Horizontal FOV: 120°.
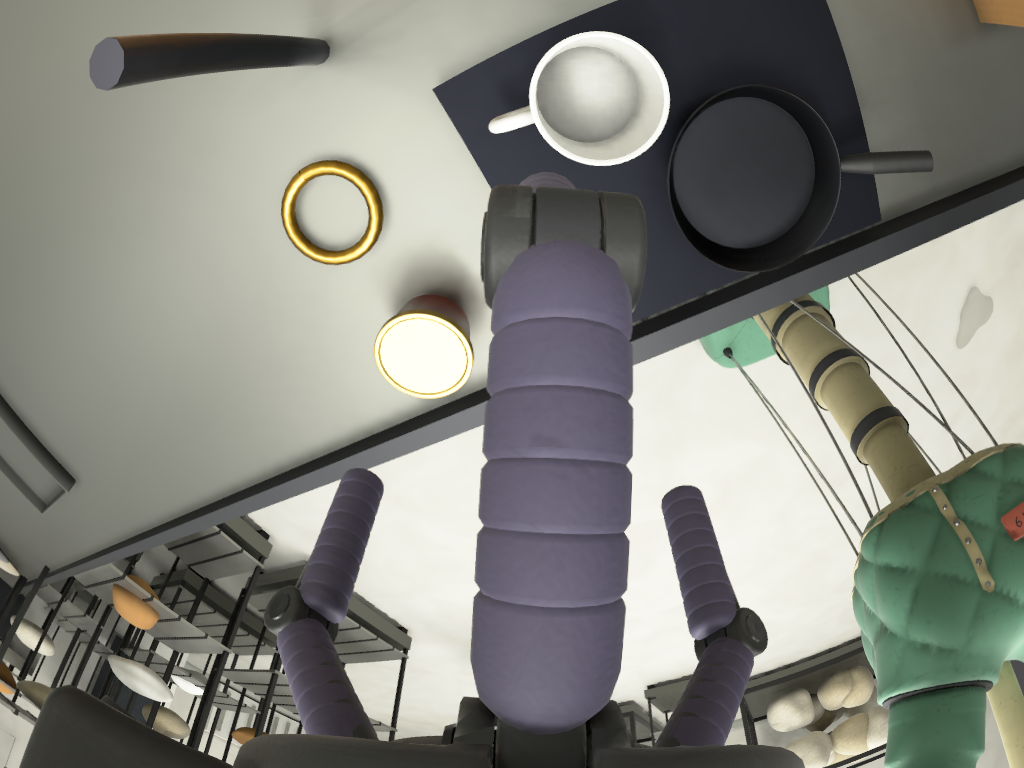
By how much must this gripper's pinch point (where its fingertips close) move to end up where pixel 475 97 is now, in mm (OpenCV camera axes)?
(-37, -259, 246)

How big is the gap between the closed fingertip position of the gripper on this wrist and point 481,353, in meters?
0.44

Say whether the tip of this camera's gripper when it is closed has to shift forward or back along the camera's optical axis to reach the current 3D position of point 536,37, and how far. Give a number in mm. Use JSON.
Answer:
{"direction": "forward", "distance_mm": 212}

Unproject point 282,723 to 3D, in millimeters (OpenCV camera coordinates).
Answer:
(-2992, 4426, 4812)

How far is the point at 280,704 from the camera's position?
223.8 centimetres

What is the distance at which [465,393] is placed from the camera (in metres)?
0.60

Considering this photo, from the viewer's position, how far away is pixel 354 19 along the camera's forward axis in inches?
13.82

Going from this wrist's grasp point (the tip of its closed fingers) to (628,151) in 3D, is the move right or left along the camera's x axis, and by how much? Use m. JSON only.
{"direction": "right", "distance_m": 0.081}

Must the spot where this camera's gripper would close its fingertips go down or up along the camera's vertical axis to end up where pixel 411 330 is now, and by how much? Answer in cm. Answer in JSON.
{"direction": "up", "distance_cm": 6.2}

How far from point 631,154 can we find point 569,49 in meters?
0.12

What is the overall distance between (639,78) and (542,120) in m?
0.09

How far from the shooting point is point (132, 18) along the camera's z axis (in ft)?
1.03

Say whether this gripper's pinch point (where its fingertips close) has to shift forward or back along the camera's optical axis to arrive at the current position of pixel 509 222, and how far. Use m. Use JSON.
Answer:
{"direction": "back", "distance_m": 0.086}

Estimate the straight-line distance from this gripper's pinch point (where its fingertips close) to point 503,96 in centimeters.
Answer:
35.7

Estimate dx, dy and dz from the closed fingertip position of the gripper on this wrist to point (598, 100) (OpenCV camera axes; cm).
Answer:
(7.0, -25.3, 23.8)

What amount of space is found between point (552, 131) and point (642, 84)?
0.09 meters

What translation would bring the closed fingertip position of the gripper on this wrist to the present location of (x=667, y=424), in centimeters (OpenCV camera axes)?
(58.5, 14.4, 165.6)

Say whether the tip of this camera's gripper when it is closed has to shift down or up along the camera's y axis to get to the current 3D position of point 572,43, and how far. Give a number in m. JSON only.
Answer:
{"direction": "up", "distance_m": 0.255}

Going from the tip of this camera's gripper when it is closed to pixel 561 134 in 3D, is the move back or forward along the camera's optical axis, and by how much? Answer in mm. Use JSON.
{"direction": "forward", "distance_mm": 258}

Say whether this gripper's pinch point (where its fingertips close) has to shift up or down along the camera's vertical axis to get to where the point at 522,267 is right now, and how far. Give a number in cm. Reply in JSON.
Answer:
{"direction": "up", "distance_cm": 2.0}
